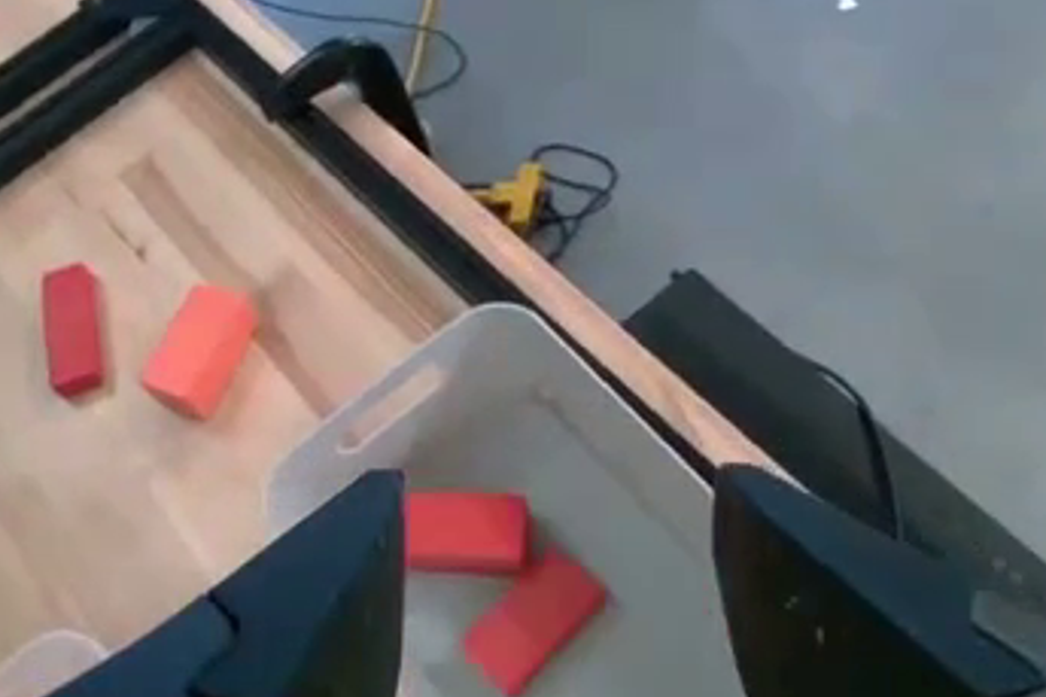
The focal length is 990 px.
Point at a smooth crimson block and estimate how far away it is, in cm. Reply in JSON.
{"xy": [71, 287], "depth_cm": 55.2}
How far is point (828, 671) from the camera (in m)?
0.079
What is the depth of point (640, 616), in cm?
42.6
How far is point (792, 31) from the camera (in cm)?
168.9
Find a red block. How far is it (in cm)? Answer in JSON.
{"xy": [557, 595], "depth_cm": 42.3}
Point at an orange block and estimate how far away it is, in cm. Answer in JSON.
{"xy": [211, 330], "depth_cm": 50.6}
